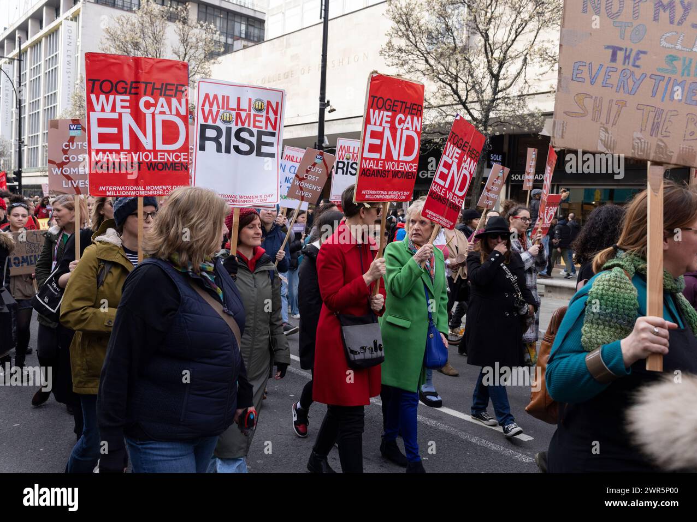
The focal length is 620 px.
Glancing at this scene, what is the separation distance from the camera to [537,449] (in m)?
5.09

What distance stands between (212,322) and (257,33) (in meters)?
75.0

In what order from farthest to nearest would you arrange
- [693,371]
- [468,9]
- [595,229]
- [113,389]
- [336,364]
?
[468,9] → [595,229] → [336,364] → [113,389] → [693,371]

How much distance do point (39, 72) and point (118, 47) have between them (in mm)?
49799

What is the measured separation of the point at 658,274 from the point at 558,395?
1.74 feet

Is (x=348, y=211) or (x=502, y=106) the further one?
(x=502, y=106)

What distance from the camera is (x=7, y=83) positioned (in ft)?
249

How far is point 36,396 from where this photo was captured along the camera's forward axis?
19.8 feet

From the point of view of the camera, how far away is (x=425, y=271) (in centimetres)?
461

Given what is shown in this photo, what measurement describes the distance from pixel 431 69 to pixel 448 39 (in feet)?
3.34

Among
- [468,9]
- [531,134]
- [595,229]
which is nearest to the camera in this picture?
[595,229]

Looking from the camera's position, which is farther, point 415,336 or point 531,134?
point 531,134

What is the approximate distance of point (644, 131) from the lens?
2236 mm

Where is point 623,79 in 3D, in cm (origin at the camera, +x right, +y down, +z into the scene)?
(100, -66, 224)

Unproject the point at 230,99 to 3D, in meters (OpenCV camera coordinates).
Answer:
(-0.86, -1.18, 4.51)

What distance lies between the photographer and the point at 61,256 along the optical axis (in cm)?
545

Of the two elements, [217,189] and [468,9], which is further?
[468,9]

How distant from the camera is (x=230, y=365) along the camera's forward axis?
2695 mm

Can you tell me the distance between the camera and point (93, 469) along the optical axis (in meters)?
3.69

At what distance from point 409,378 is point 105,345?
2.03 meters

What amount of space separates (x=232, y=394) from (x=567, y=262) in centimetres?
1547

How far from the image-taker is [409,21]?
60.5ft

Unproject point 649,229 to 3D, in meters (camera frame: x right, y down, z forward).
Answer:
(1.01, -0.11, 2.06)
